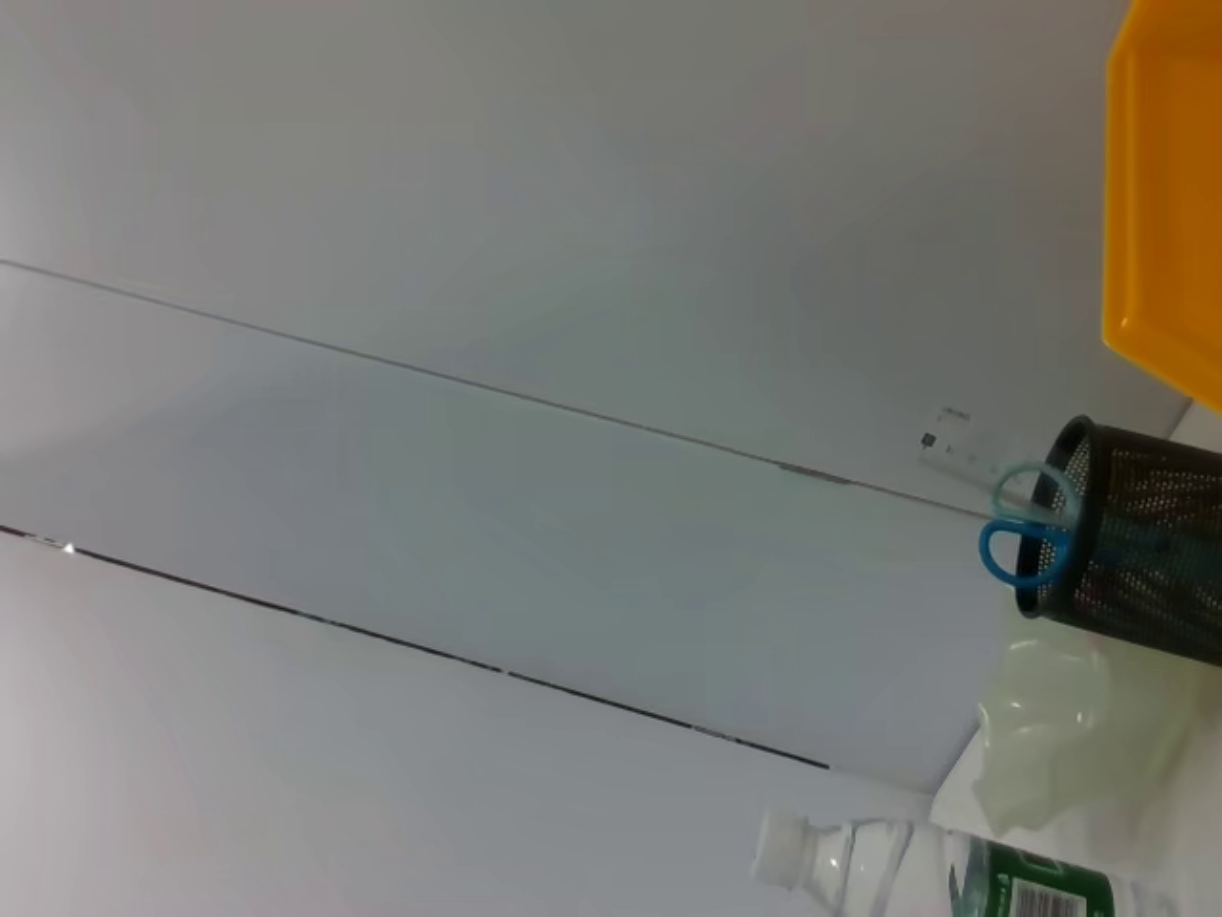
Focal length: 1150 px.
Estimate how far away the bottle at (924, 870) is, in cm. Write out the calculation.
True size ≈ 15.5 cm
Endpoints: (755, 863), (1115, 878)
Size in pixels = √((1115 - 755)² + (878 - 863)²) = 360 px
Distance = focal length · true size / size in pixels = 1150 · 15.5 / 360 = 49.5 cm
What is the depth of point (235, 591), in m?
1.133
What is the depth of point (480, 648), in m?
1.090
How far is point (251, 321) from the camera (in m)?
0.824
